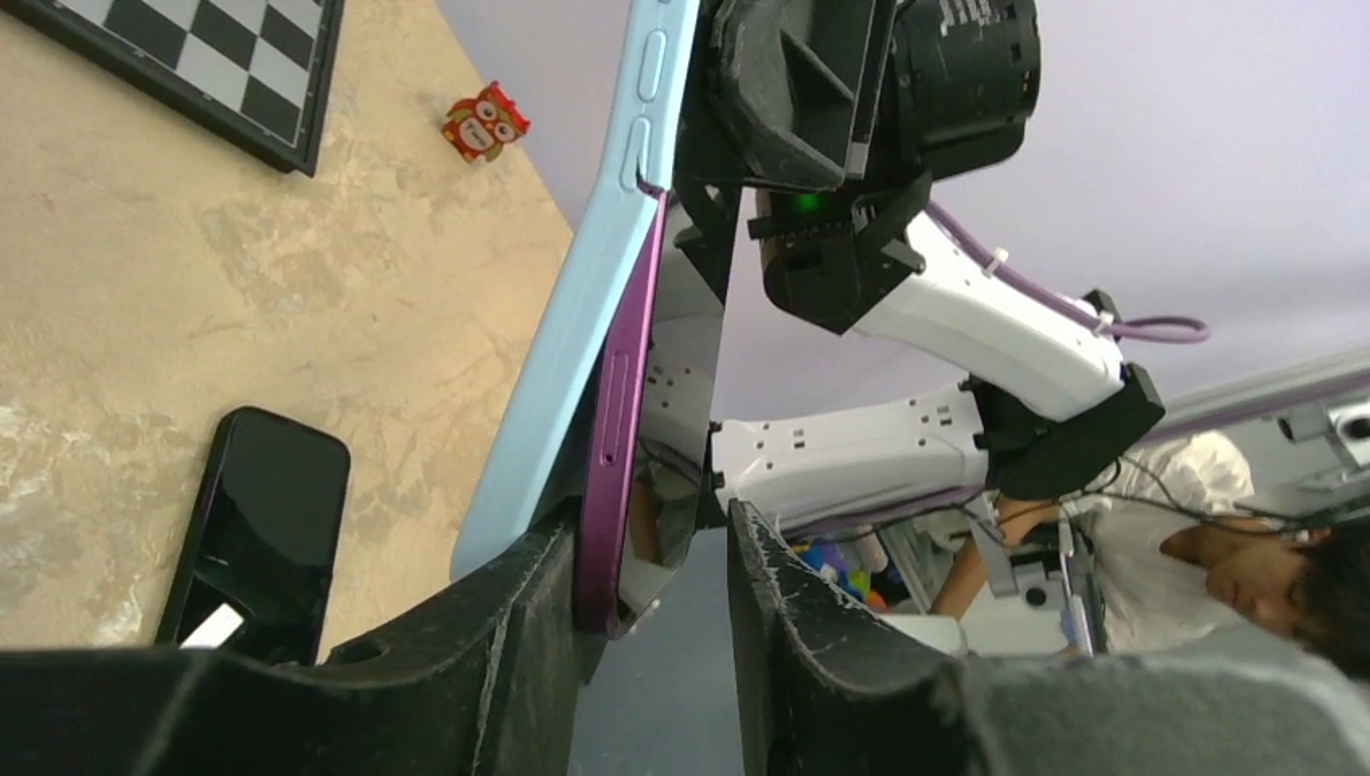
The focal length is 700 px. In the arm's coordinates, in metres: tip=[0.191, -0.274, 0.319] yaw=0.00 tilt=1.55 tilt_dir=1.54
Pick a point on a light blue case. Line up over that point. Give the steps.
Light blue case: at (558, 340)
Going straight down, the gripper lands at: (51, 727)
Offset right in the picture ≈ -0.046 m (measured in the arm's xy plane; from this camera angle, the point appears right of the landing spot)
Offset up in the picture ≈ 0.005 m
Picture right, in the arm's axes = (cos(yaw), sin(yaw)) = (cos(0.00), sin(0.00)) = (1.000, 0.000)
Picture up, in the arm's axes = (-sin(yaw), cos(yaw)) = (0.000, 1.000)
Move = offset right × picture right + offset up × picture up = -0.046 × (1.000, 0.000) + 0.005 × (0.000, 1.000) = (-0.046, 0.005) m
Goal = tip + move = (0.191, -0.274) + (-0.046, 0.005) = (0.145, -0.269) m
Distance to move = √((-0.046)² + 0.005²) = 0.046 m
Already lined up (within 0.02 m)? 0.046 ≥ 0.02, so no
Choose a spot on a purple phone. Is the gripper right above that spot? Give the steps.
Purple phone: at (622, 404)
Going straight down, the gripper lands at: (51, 727)
Offset right in the picture ≈ -0.034 m (measured in the arm's xy plane; from this camera angle, the point appears right of the landing spot)
Offset up in the picture ≈ -0.003 m
Picture right, in the arm's axes = (cos(yaw), sin(yaw)) = (cos(0.00), sin(0.00)) = (1.000, 0.000)
Picture up, in the arm's axes = (-sin(yaw), cos(yaw)) = (0.000, 1.000)
Move = offset right × picture right + offset up × picture up = -0.034 × (1.000, 0.000) + (-0.003) × (0.000, 1.000) = (-0.034, -0.003) m
Goal = tip + move = (0.191, -0.274) + (-0.034, -0.003) = (0.157, -0.277) m
Distance to move = √((-0.034)² + (-0.003)²) = 0.034 m
Lined up (within 0.02 m)? 0.034 ≥ 0.02, so no
